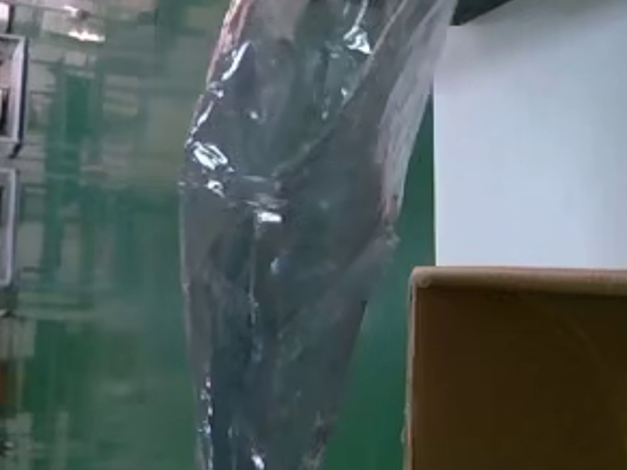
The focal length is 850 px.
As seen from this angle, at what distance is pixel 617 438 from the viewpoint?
1.440 ft

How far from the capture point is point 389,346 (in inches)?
80.55

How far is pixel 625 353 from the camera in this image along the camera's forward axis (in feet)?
1.448

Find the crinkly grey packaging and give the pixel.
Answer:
[314,157]

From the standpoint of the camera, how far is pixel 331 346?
0.151 metres
